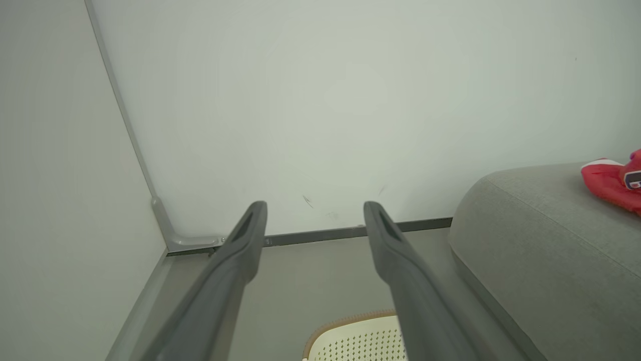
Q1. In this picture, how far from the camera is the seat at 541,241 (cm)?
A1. 45.4

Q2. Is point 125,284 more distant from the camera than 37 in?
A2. No.

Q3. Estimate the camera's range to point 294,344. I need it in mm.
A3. 604

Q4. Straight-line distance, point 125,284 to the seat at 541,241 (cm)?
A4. 96.0

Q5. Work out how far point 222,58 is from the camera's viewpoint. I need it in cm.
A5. 65.2

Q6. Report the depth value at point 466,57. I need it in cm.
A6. 70.9

